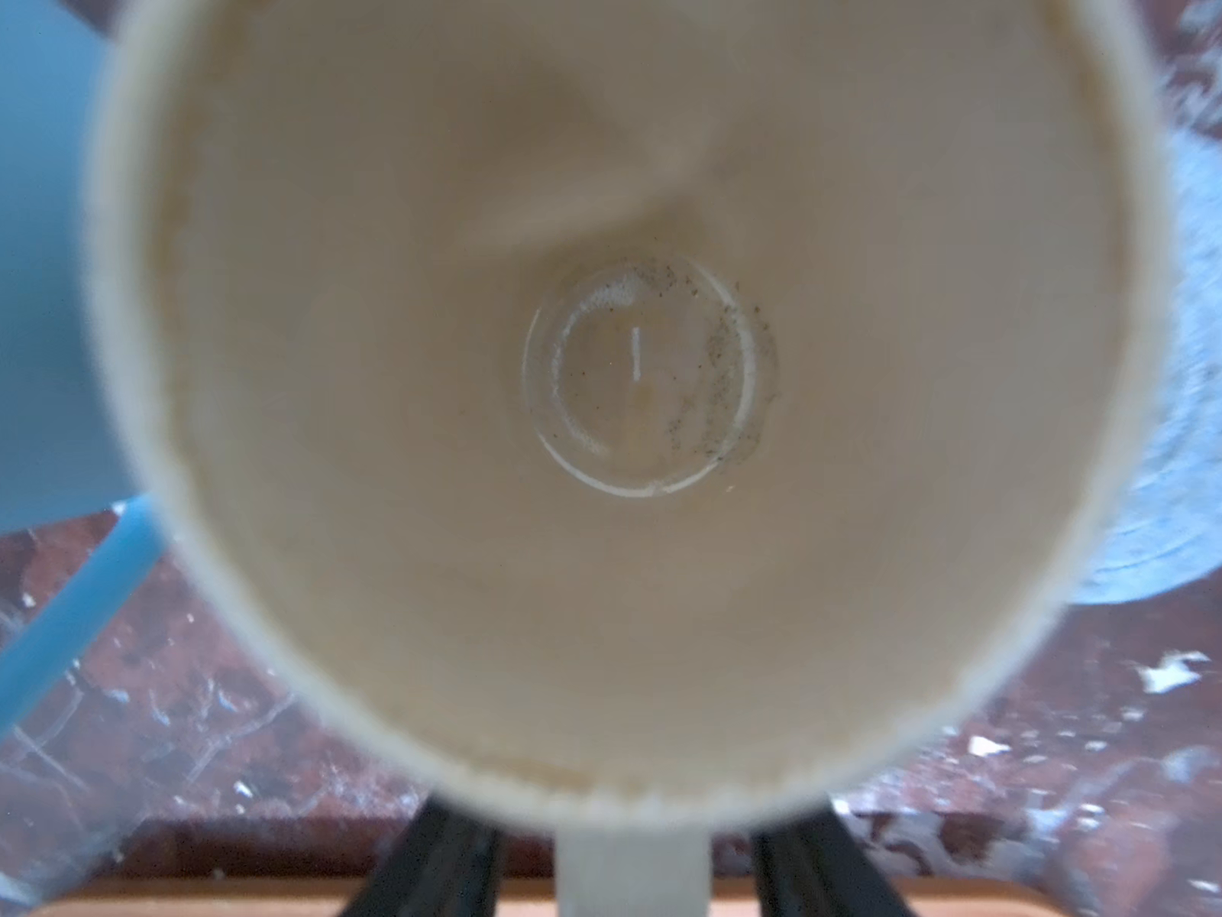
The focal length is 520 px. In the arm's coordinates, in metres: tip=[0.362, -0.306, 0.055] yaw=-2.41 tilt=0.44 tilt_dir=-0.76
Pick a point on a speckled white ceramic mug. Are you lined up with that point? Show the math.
Speckled white ceramic mug: pixel (631, 335)
Going straight down, the gripper lands at: (627, 651)
Gap right in the picture: about 0.001 m
Gap up in the picture: about 0.078 m
Picture right, in the arm's axes = (cos(yaw), sin(yaw)) = (cos(-2.41), sin(-2.41)) = (-0.744, -0.668)
Picture up, in the arm's axes = (-sin(yaw), cos(yaw)) = (0.668, -0.744)
Move = gap right * picture right + gap up * picture up = 0.001 * (-0.744, -0.668) + 0.078 * (0.668, -0.744) = (0.051, -0.059) m
Goal = tip + move = (0.362, -0.306) + (0.051, -0.059) = (0.413, -0.365) m
Distance to move = sqrt(0.051^2 + (-0.059)^2) = 0.078 m
Lined up (within 0.02 m)? 0.078 >= 0.02, so no
